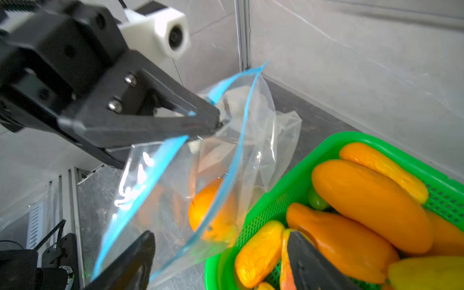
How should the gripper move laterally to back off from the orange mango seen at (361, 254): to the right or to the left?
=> Left.
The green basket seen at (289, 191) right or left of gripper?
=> Right.
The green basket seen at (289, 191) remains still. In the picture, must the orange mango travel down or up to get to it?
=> Up.
